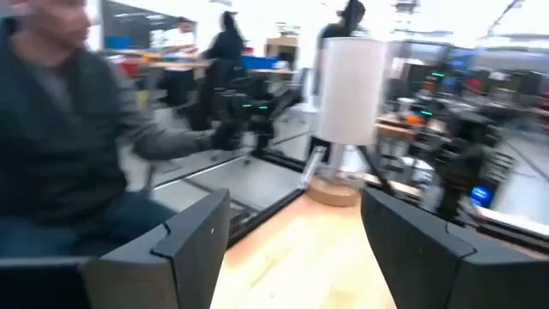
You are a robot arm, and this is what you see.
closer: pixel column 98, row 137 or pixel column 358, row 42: pixel column 358, row 42
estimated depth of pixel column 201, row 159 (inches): 130.1
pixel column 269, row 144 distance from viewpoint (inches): 40.0
